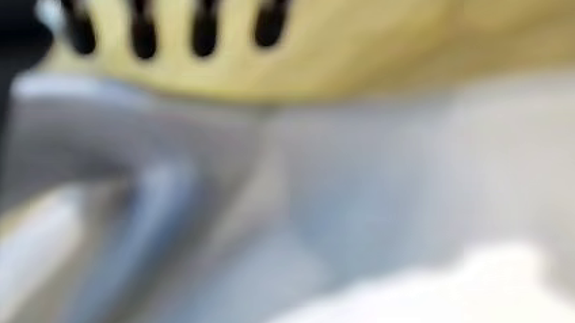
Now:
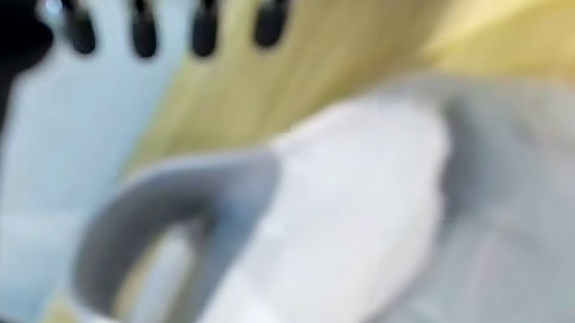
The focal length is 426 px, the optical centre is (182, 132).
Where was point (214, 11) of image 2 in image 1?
on the gripper
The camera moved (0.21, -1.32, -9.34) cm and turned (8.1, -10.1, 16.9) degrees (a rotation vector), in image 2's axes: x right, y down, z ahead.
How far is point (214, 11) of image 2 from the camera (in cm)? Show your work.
Match in image 1: it moves with the camera, so can't triangulate
Estimated depth ≈ 13.3 cm
